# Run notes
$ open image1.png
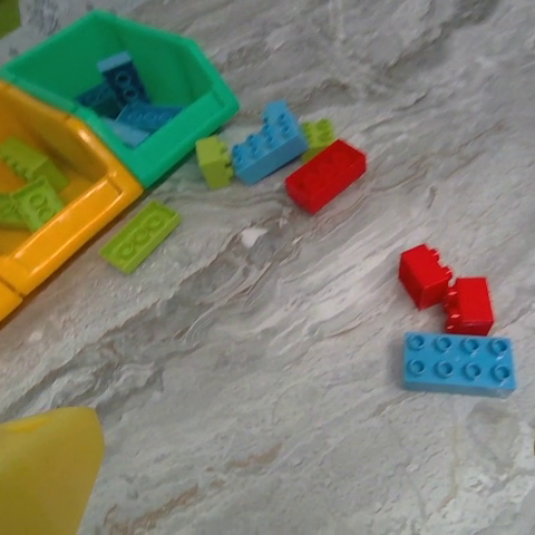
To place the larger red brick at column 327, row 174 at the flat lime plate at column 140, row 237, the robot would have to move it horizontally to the left in the image.
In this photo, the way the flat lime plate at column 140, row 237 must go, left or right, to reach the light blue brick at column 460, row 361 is right.
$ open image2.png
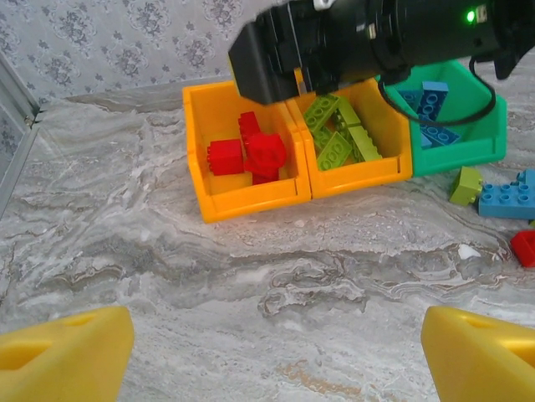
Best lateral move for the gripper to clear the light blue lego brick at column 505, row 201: left.
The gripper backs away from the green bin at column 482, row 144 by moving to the left.
